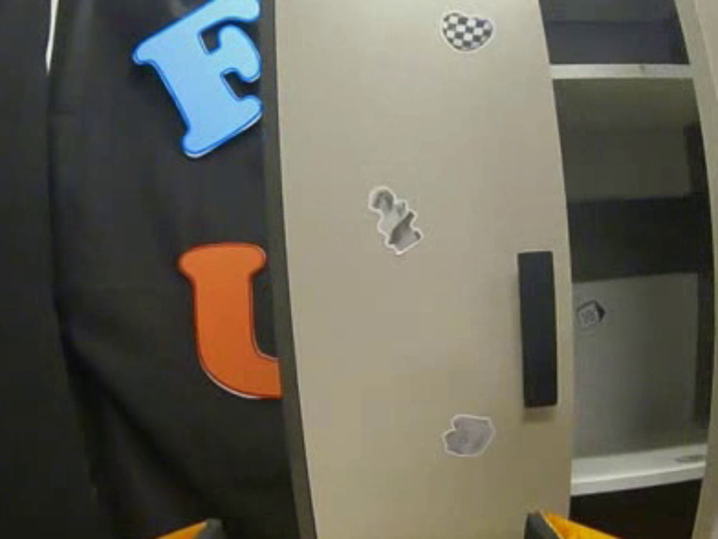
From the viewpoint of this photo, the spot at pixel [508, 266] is 47.9 centimeters away.
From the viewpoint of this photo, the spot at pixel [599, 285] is 73.8 centimeters away.
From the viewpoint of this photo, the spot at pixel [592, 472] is 53.1 centimeters away.
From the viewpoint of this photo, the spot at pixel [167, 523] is 101.7 centimeters away.
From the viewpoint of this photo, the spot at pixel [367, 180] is 49.2 centimeters away.
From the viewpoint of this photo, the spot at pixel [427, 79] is 48.4 centimeters away.
